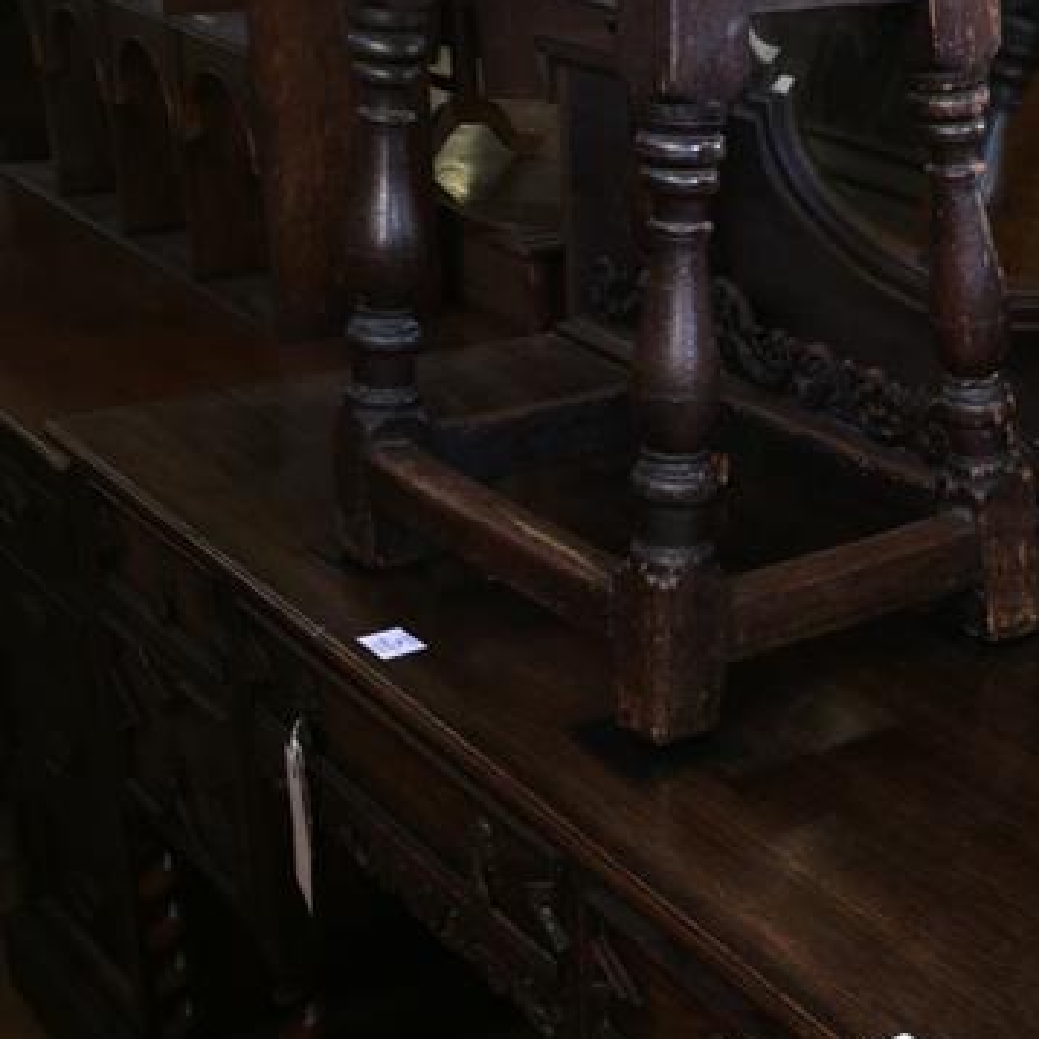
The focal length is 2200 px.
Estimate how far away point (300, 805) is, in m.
1.72
